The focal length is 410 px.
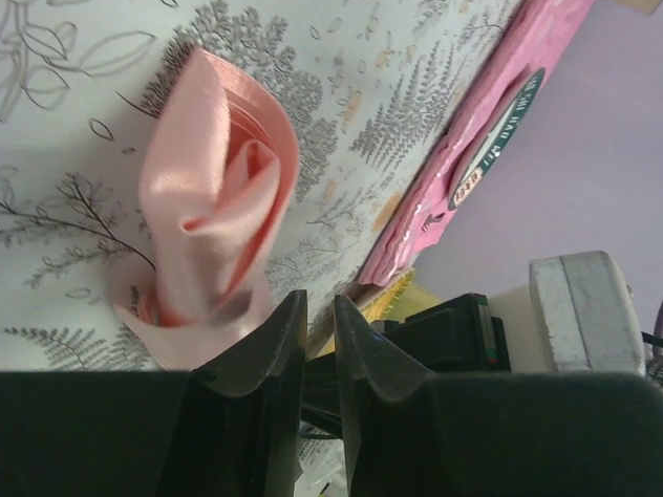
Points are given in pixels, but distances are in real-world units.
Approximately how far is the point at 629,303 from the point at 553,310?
2.1cm

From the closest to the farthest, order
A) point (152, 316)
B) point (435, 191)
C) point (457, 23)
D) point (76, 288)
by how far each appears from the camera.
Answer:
point (76, 288) < point (152, 316) < point (457, 23) < point (435, 191)

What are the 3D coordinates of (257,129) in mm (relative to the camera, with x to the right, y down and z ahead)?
(-25, -39, 136)

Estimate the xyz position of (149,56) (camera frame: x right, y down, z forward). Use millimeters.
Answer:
(-48, -50, 106)

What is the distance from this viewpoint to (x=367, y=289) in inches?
18.91

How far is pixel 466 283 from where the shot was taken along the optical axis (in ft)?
2.57

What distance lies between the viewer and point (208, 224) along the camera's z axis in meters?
0.11

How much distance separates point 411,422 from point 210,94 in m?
0.10

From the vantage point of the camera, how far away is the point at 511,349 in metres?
0.17

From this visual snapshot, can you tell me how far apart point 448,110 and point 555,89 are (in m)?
0.42

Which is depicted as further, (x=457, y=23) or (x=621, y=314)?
(x=457, y=23)

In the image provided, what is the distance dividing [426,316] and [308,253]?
12.4 centimetres

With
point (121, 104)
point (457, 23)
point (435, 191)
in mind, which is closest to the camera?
point (121, 104)

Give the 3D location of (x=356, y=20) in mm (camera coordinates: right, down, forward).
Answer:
(10, -95, 171)

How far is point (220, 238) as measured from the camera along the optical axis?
116mm

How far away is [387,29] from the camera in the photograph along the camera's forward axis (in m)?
0.20

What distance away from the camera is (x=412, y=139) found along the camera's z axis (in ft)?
1.08

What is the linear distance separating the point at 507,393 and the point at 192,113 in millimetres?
102

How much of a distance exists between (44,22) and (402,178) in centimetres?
31.3

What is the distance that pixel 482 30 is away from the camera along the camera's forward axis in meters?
0.31

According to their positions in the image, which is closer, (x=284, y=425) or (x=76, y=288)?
(x=284, y=425)

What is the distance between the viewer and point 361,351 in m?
0.09

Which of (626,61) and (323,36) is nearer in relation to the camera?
(323,36)
